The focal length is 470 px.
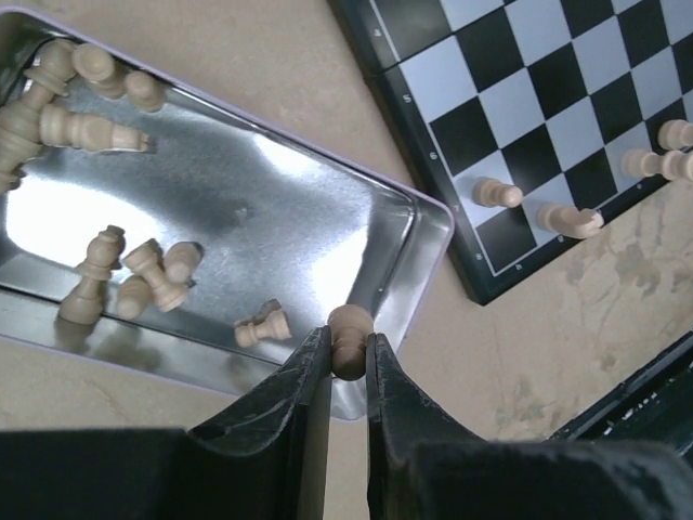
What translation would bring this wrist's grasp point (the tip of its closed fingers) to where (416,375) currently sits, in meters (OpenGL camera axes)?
(0.042, -0.047, -0.142)

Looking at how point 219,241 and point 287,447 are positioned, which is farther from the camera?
point 219,241

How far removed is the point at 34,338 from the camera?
0.610 ft

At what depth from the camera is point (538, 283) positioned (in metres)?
0.298

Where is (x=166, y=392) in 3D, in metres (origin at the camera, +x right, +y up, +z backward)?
(-0.095, -0.070, -0.253)

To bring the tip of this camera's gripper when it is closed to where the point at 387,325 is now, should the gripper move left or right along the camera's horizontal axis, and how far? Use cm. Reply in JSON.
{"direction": "right", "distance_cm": 2.0}

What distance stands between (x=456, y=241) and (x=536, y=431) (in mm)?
168

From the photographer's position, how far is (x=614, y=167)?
272mm

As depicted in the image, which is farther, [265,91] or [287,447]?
[265,91]

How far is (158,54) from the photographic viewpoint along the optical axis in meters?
0.217

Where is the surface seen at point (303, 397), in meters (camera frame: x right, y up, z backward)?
(-0.008, -0.026, -0.090)

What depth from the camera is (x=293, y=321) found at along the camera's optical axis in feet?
0.853

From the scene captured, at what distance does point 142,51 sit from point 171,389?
6.58 inches

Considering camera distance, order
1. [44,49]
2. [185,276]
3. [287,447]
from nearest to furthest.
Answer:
[287,447], [44,49], [185,276]

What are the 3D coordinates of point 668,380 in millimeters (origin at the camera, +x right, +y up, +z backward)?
(253, -95, -348)

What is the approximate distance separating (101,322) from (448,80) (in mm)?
207

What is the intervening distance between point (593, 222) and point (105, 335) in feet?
0.793

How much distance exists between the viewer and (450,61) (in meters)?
0.234

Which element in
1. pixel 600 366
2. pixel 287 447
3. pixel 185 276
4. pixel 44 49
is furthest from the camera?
pixel 600 366

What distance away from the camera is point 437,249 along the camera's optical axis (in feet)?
0.722

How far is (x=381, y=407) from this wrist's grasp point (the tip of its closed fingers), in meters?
0.065

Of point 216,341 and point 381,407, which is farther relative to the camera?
point 216,341

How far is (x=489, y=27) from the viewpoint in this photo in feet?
0.769

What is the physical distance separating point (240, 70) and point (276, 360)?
15.0 centimetres

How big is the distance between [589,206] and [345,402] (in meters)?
0.185

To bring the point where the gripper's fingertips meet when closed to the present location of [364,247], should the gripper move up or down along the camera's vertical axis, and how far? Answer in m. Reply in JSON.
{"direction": "up", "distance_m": 0.032}

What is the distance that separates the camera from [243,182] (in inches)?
9.30
